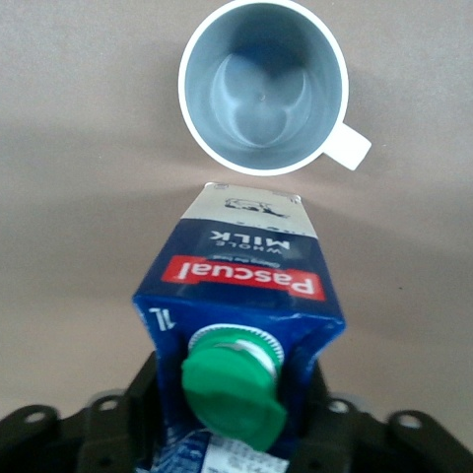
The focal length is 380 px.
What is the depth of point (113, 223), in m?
0.31
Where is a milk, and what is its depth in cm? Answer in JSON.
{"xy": [239, 286], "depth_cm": 12.5}
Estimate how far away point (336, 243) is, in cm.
31.0
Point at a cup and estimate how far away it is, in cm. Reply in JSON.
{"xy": [262, 85], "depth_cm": 26.7}
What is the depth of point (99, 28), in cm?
26.1
